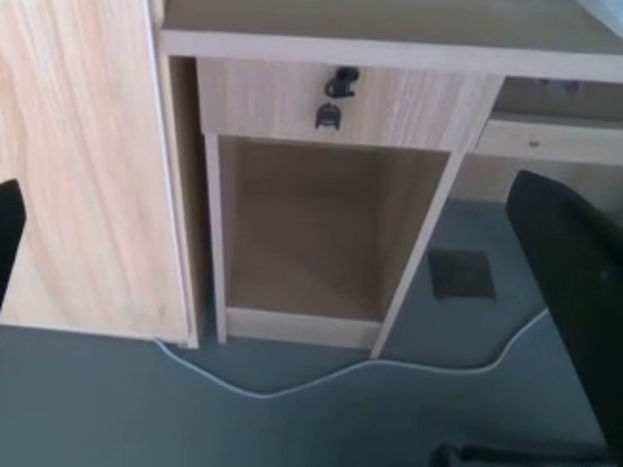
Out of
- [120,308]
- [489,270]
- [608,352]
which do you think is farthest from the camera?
[489,270]

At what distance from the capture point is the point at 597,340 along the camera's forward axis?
11.3 cm

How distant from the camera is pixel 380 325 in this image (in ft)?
3.58

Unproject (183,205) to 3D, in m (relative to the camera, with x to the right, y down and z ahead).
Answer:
(-0.165, -0.033, 0.785)

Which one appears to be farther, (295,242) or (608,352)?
(295,242)

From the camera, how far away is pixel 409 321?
1.24 metres

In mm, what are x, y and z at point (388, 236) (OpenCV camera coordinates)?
(123, 7, 1089)

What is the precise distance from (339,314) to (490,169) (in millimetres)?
486

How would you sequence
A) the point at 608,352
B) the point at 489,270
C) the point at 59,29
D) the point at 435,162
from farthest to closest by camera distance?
the point at 489,270, the point at 435,162, the point at 59,29, the point at 608,352

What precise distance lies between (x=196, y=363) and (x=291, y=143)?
19.39 inches

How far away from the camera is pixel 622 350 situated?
0.350ft

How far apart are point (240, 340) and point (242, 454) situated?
21.3 centimetres

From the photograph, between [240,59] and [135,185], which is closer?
[240,59]

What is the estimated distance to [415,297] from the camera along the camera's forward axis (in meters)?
1.27

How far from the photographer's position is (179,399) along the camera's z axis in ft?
3.62

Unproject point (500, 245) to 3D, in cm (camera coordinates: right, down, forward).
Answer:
(37.8, 2.7, 136.9)

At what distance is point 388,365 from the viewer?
1.19 m

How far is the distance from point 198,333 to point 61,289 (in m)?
0.25

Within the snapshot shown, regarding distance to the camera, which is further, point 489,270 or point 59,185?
point 489,270

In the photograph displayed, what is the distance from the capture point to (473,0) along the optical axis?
24.76 inches

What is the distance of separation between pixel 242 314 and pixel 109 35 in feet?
2.02

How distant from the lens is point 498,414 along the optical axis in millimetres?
1162

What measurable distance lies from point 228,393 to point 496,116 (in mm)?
693
